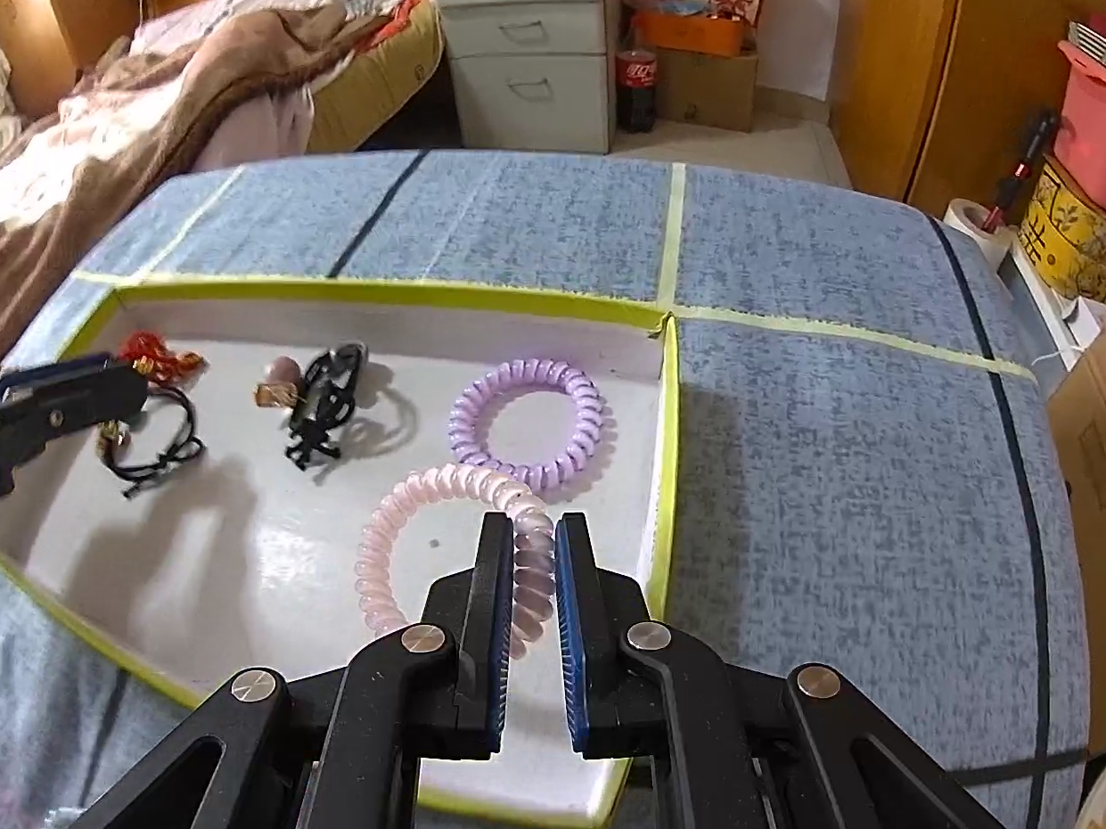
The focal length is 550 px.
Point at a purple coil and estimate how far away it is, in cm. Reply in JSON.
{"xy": [524, 372], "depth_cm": 19.3}
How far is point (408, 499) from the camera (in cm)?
13.4
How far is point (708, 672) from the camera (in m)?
0.063
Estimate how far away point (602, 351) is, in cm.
18.7
